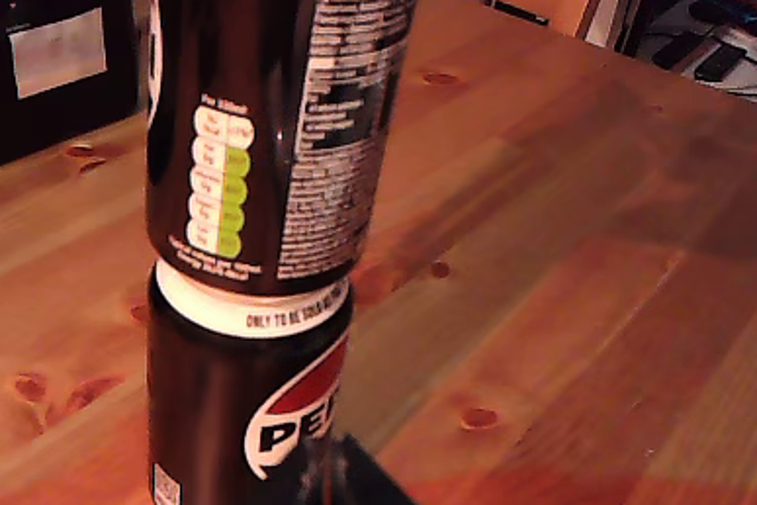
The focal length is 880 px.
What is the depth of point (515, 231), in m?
0.49
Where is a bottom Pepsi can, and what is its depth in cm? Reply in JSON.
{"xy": [245, 368], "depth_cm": 25.5}
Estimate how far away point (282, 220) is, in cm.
22.2
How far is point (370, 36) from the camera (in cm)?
19.7
